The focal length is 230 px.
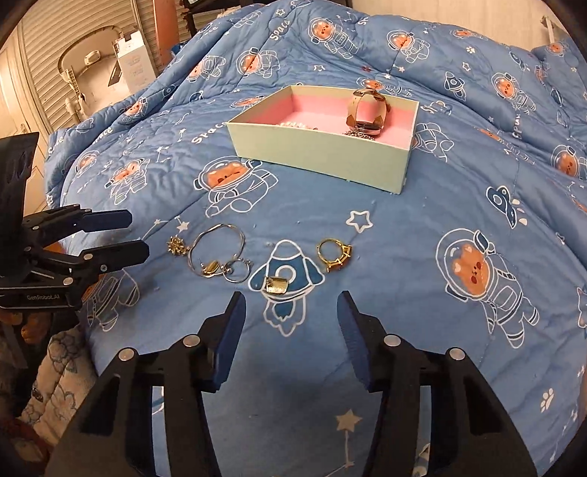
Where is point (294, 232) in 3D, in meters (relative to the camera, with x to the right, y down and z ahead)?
(0.001, -0.005, 0.179)

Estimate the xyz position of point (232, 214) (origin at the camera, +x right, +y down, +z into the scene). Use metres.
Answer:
(-0.055, -0.022, 0.201)

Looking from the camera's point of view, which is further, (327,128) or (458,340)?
(327,128)

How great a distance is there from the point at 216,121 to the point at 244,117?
0.428 ft

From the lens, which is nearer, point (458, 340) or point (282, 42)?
point (458, 340)

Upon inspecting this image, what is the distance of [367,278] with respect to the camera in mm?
148

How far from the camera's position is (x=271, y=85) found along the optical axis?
445 millimetres

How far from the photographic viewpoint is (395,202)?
18.8 centimetres

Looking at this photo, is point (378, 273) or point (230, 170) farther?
point (230, 170)

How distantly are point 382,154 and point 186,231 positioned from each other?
18.4 cm

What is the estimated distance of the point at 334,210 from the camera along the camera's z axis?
18.9cm

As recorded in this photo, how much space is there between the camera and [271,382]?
110 millimetres

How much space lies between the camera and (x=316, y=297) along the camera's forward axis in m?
0.14

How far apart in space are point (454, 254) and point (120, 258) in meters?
0.25

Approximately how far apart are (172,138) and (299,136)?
26.8 centimetres

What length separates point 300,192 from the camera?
20.8 cm

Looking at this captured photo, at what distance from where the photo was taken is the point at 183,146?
307 mm

